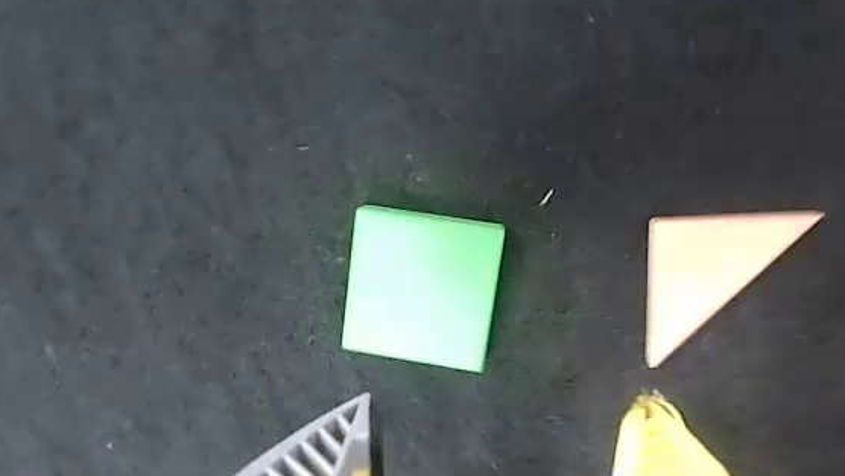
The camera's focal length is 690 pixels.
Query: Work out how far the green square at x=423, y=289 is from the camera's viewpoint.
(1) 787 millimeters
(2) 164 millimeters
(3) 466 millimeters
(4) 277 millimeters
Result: (2)
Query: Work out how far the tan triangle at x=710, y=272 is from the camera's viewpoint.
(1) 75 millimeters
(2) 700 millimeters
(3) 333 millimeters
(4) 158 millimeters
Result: (4)
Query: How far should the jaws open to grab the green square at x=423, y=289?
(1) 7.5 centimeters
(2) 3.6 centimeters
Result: (2)
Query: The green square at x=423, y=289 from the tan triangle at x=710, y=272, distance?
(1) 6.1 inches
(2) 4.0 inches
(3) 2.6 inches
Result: (3)
